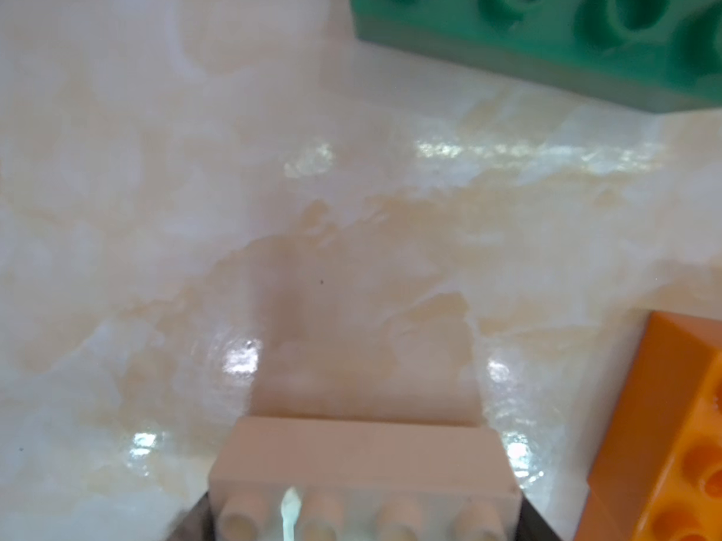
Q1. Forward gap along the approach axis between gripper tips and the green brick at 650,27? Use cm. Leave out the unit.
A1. 0.8

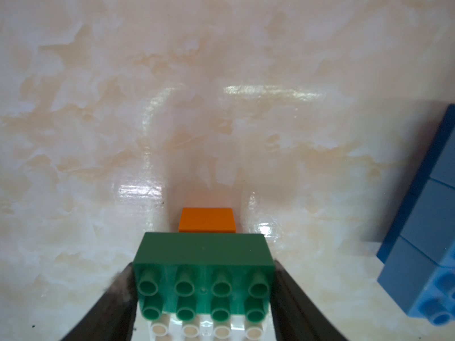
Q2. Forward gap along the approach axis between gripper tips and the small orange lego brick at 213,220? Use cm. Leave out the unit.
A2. 2.4

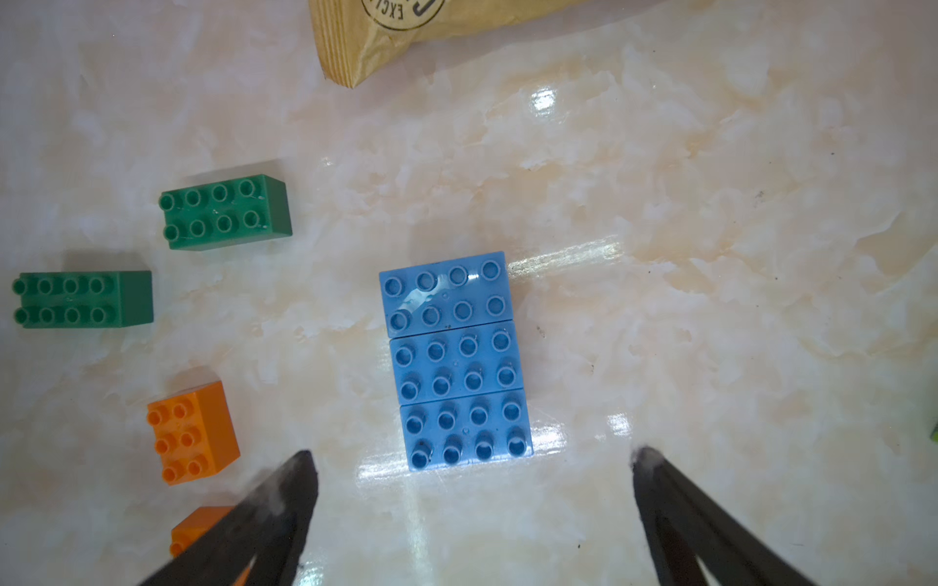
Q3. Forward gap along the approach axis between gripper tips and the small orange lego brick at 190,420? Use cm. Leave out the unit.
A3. 7.7

